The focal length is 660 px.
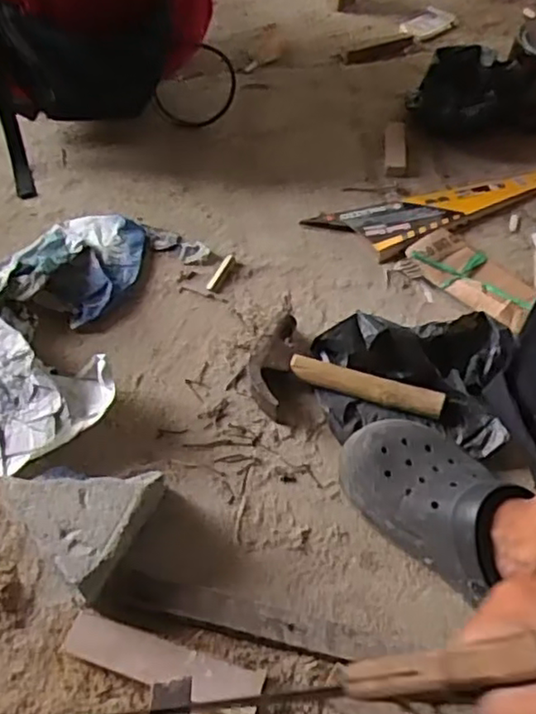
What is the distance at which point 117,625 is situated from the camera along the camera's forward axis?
1.957 ft

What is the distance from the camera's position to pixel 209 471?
69.4 centimetres

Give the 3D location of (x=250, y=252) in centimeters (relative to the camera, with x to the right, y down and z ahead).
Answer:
(-2.4, -13.7, 87.1)

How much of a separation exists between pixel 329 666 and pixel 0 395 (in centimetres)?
44.0

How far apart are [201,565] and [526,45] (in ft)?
2.720

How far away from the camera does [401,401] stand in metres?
0.710

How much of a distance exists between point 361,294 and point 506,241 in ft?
0.747

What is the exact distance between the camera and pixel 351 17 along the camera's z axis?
1284mm

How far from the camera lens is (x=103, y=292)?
31.48 inches

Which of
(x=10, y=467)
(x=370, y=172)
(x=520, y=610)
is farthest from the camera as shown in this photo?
(x=370, y=172)

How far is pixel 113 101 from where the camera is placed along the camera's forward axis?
890 millimetres

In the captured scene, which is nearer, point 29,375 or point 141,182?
point 29,375

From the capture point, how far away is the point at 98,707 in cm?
56.3

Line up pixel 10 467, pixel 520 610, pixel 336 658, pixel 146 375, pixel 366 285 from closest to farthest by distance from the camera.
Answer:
pixel 520 610 < pixel 336 658 < pixel 10 467 < pixel 146 375 < pixel 366 285

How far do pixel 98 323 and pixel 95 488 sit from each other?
0.247 metres

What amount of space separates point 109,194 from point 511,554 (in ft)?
2.206

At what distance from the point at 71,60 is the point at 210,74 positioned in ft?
1.104

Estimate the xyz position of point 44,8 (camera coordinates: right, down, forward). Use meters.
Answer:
(-0.268, -0.416, 0.786)

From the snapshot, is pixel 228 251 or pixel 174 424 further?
pixel 228 251

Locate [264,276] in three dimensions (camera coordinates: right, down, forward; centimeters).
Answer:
(-0.5, -10.2, 84.5)

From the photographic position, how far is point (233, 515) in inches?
26.33

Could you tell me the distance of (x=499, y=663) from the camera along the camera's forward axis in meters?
0.334
